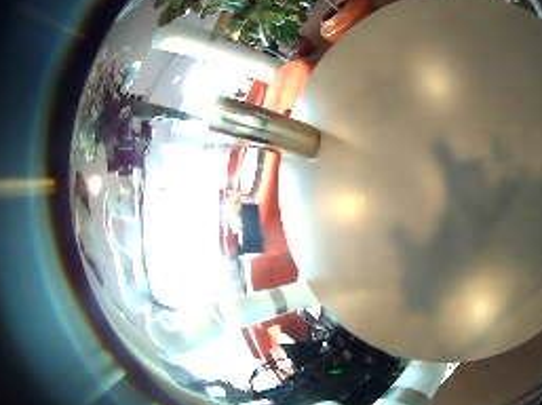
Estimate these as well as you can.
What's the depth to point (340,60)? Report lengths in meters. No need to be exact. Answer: About 0.33 m
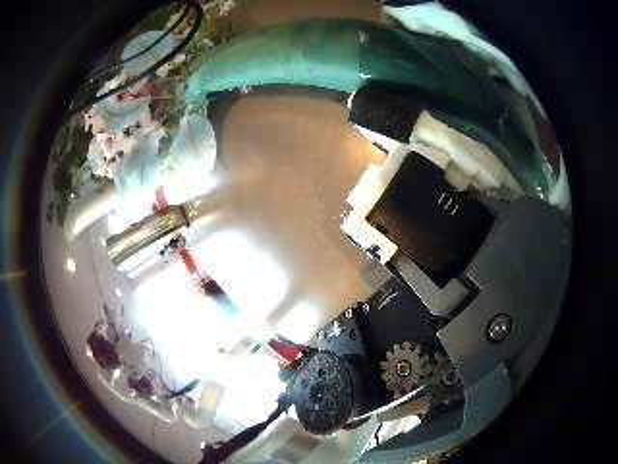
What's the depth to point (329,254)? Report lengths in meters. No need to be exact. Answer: About 0.13 m
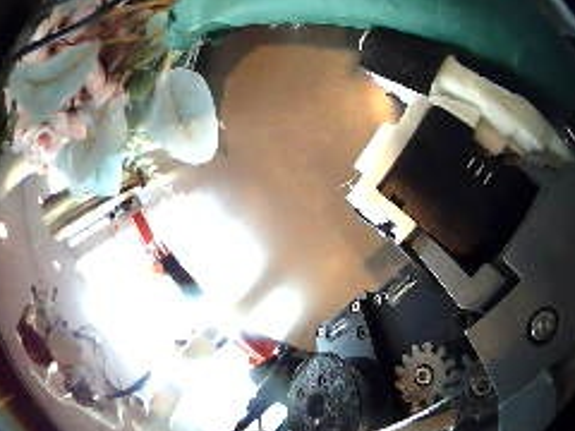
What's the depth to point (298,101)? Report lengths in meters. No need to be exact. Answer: About 0.08 m
